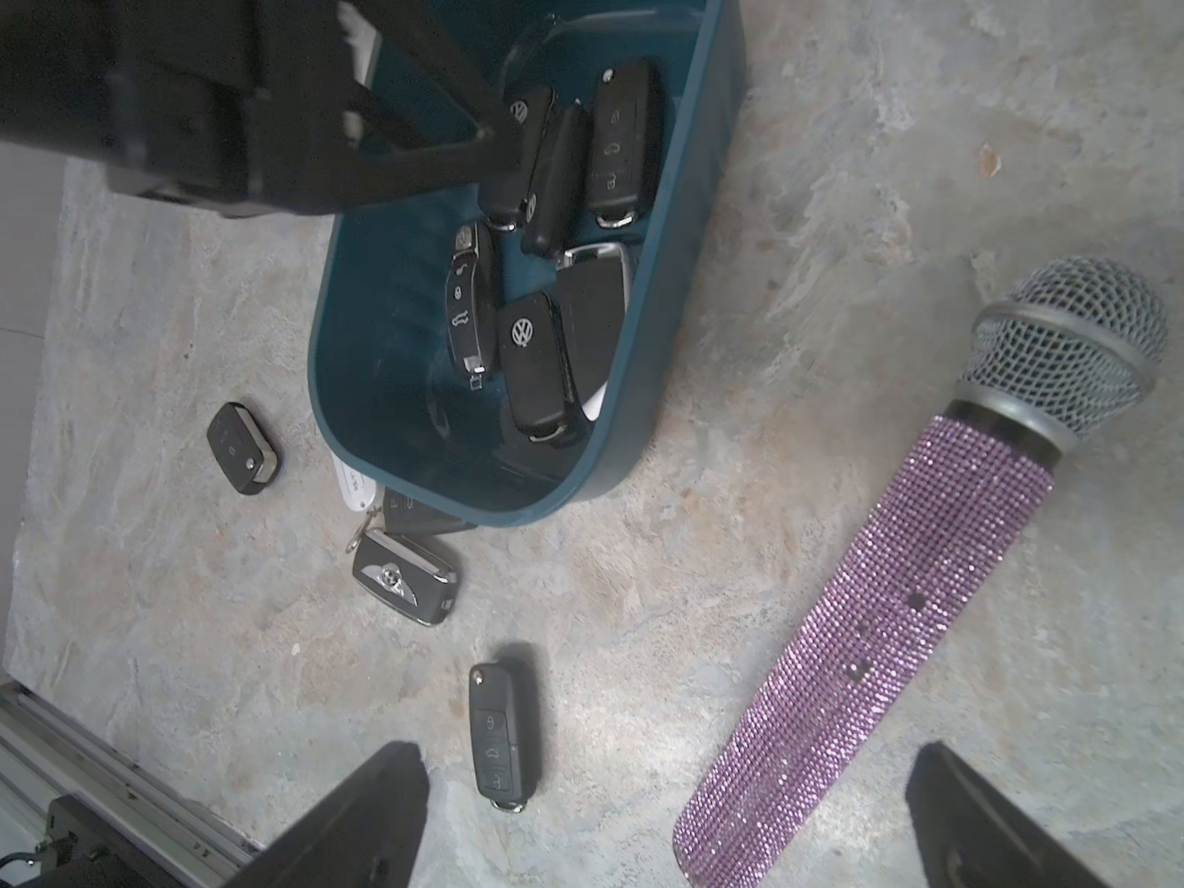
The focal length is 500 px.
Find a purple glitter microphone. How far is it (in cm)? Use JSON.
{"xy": [897, 608], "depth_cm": 16.3}
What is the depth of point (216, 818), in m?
0.365
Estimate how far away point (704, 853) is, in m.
0.193
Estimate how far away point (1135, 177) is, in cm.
17.7
